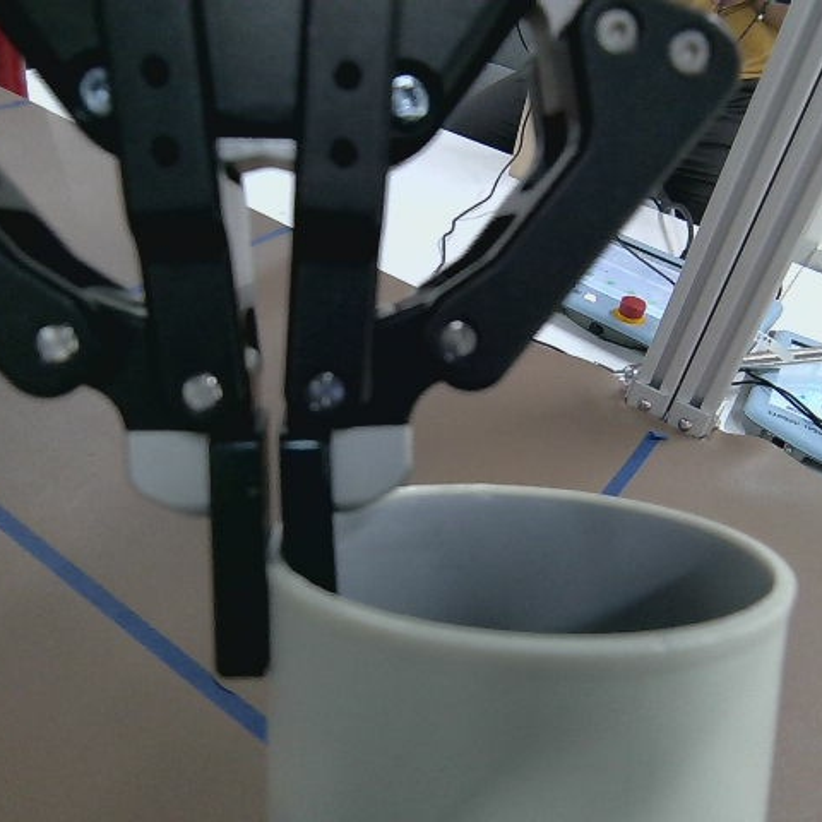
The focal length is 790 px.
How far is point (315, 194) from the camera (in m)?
0.106
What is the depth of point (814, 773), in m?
0.389
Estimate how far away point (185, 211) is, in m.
0.105
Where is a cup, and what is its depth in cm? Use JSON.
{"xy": [524, 655], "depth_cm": 9.9}
